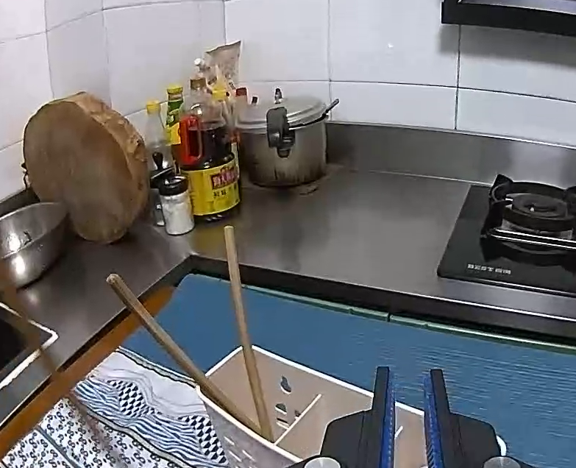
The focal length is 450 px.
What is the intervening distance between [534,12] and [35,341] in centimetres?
111.2

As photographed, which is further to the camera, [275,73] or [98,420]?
[275,73]

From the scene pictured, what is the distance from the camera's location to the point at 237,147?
1.071 m

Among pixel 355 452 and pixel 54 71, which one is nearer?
pixel 355 452

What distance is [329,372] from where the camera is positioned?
1.580 feet

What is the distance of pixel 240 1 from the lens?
1.153m

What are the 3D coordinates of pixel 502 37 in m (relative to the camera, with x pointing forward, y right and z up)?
(0.875, 0.458, 0.461)

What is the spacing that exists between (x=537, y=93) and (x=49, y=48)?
119.3 centimetres

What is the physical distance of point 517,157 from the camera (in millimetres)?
949

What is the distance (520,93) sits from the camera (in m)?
0.909

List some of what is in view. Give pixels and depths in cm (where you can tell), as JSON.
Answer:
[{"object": "worktop", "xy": [375, 224], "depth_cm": 86.5}, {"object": "round wooden chopping block", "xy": [84, 170], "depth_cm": 84.5}, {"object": "steel bowl", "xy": [12, 249]}]

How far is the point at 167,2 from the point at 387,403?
44.60 inches

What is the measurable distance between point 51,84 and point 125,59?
10.38 inches

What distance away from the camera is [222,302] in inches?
24.34

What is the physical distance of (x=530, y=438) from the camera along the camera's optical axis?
0.350m

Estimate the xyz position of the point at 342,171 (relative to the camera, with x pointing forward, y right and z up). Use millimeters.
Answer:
(1161, 138, 163)

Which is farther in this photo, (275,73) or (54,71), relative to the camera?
(275,73)

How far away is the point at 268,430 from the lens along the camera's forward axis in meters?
0.315
